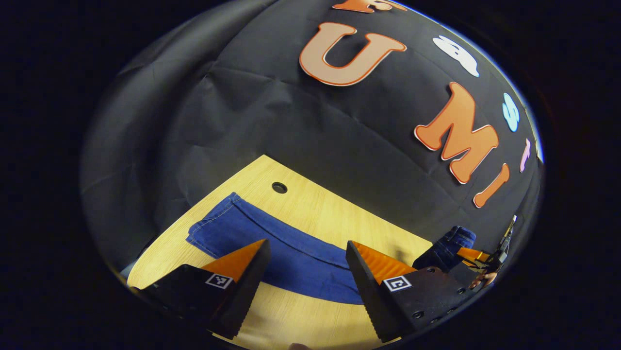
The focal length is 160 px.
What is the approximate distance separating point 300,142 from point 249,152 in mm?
258

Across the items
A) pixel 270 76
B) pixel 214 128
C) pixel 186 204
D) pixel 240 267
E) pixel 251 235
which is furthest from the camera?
pixel 186 204

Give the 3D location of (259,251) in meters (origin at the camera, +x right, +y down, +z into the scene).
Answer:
(-0.045, 0.072, 0.119)

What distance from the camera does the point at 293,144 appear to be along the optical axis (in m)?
0.60

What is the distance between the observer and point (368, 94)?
0.39m

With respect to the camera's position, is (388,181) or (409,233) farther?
(409,233)

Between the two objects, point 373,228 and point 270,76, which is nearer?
point 270,76

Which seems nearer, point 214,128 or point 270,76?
point 270,76

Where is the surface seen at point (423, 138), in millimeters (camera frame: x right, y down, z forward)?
(386, -159, 409)

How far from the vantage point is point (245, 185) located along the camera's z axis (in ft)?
1.55

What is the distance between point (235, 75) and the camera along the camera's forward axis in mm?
412

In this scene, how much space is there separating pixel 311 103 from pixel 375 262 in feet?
1.73

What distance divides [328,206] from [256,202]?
287 millimetres

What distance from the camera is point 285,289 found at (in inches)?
9.82

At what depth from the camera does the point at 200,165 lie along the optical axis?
24.55 inches

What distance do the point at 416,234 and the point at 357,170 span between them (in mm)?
669

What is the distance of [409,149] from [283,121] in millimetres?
477

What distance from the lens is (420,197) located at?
57.2 cm

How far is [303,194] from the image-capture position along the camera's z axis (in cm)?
59.3

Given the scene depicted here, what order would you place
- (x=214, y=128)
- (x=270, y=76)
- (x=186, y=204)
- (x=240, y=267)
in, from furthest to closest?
(x=186, y=204)
(x=214, y=128)
(x=270, y=76)
(x=240, y=267)

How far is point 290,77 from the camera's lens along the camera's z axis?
425 millimetres

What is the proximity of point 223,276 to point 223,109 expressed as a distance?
678 mm

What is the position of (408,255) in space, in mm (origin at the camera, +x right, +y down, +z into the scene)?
(475, 417, 559)
